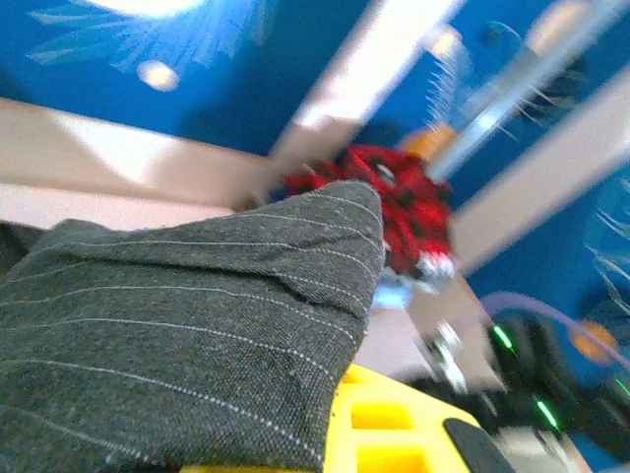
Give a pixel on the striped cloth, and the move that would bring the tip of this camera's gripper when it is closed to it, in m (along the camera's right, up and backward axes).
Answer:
(197,315), offset (-0.021, 0.022, 0.030)

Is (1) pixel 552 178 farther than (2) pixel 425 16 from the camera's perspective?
Yes

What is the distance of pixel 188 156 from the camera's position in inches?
24.11

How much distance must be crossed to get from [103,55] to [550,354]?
23.49 inches

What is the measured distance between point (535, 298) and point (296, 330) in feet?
2.636

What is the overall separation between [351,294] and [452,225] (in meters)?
0.856

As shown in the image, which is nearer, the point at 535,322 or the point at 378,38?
the point at 535,322

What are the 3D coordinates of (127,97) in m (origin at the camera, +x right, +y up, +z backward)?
(-0.243, 0.179, -0.495)

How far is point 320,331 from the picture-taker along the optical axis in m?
0.066

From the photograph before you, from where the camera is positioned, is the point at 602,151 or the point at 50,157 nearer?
the point at 50,157

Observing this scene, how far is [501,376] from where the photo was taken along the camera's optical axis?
0.431 m

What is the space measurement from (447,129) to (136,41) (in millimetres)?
623

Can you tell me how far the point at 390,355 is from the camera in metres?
0.745

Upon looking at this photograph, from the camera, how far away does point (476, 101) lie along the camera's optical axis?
793 mm

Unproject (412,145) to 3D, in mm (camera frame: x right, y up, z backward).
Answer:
(207, 193, -823)

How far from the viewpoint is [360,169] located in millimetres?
645

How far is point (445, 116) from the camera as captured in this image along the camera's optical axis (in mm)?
789

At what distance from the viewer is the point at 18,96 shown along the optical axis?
17.35 inches
